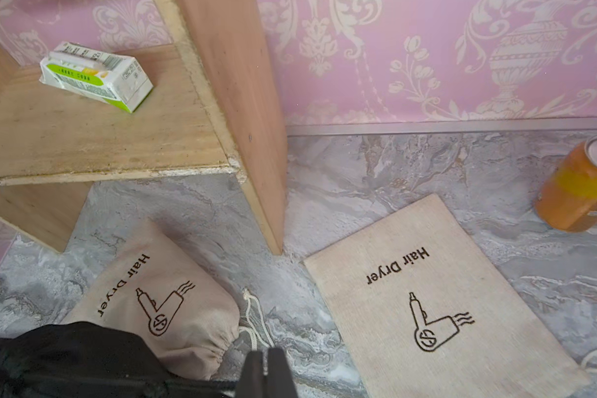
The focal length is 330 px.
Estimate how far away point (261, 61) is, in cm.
40.9
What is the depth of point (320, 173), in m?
0.55
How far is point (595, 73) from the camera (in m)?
0.46
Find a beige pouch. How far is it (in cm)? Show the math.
Position in the image: (461, 363)
Opposite edges: (359, 371), (514, 290)
Apparent size = √((514 - 359)² + (371 - 290)²) = 175 px
Physical size ≈ 20.5 cm
Depth = focal length × physical size / apparent size = 330 × 20.5 / 175 = 38.7 cm
